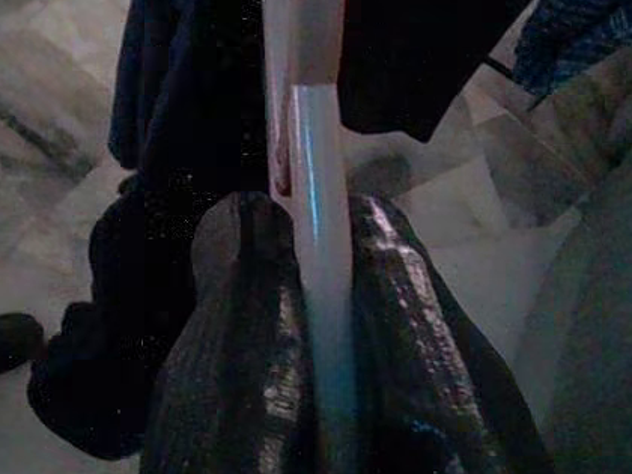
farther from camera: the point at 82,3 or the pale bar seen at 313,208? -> The point at 82,3.
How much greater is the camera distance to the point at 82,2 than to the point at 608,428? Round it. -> by 48 centimeters
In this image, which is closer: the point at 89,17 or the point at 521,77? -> Pretty sure it's the point at 521,77.
